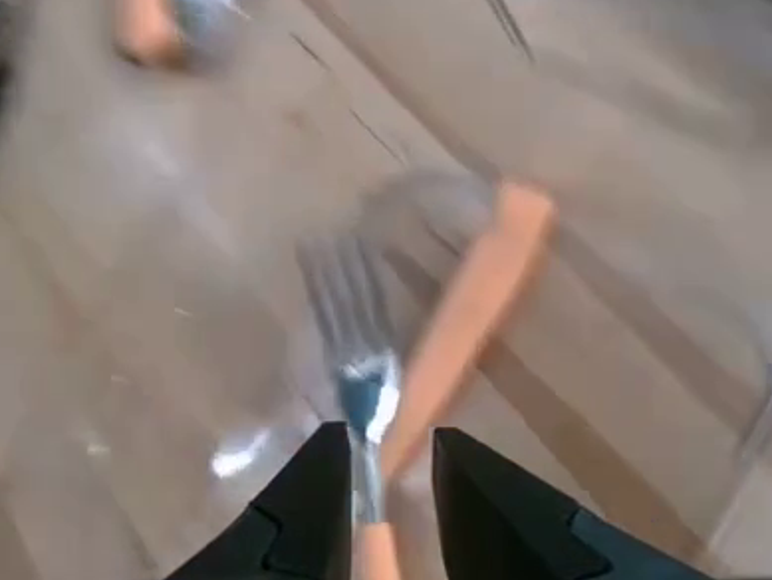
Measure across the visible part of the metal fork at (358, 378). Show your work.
Actual size ≈ 2.3 cm
Endpoints: (336, 384), (399, 369)
Size in the image = √((399 - 336)² + (384 - 369)²) = 65 px
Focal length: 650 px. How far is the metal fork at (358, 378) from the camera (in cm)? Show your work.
Distance = focal length × actual size / size in the image = 650 × 2.3 / 65 = 23.0 cm
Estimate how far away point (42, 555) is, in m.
0.247
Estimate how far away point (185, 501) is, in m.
0.234
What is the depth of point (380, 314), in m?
0.224
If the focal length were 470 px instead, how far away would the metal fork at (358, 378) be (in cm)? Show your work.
Distance = focal length × actual size / size in the image = 470 × 2.3 / 65 = 16.6 cm
